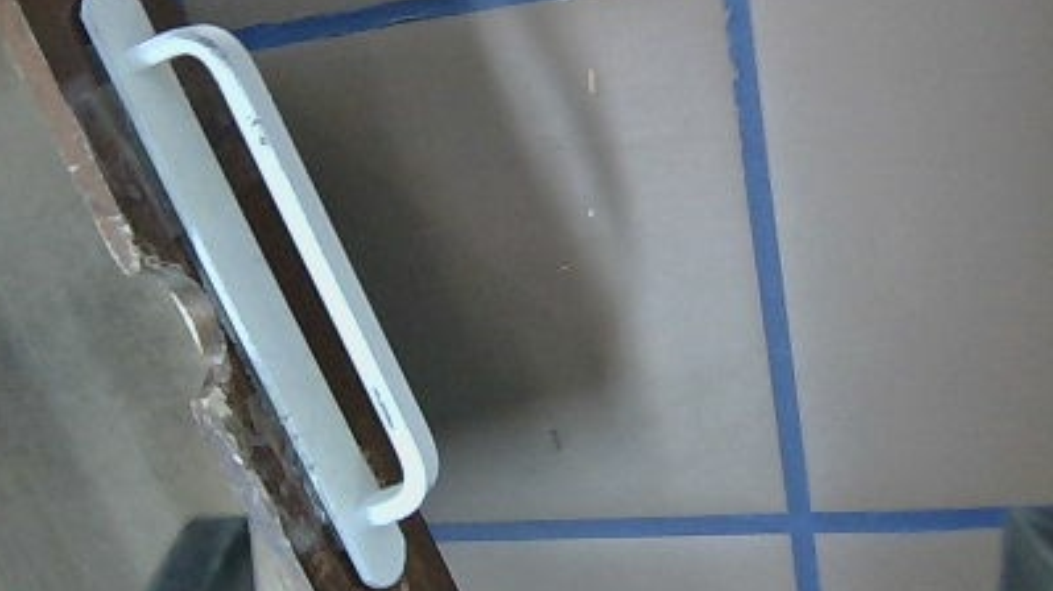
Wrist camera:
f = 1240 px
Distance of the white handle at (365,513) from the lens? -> 38.1 cm
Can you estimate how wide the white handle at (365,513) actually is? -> 3.9 cm
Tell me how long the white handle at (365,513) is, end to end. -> 16.0 cm
